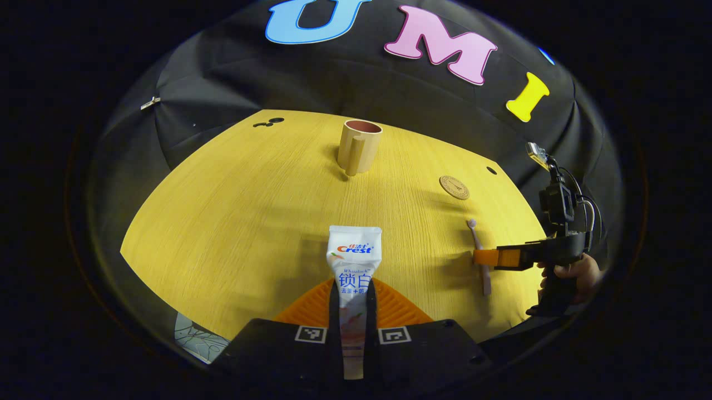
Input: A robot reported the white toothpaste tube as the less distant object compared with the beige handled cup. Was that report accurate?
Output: yes
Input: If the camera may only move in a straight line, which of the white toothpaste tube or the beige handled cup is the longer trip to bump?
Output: the beige handled cup
